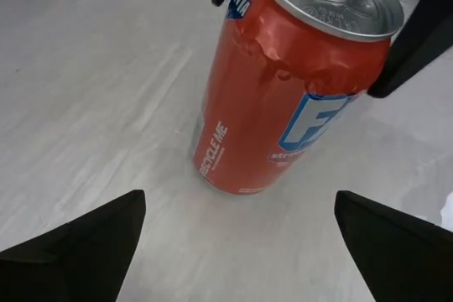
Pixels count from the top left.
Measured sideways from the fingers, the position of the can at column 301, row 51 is 20 mm to the right.
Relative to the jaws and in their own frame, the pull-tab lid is 38 mm to the right, 66 mm up and 4 mm forward.
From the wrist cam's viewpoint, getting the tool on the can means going up.
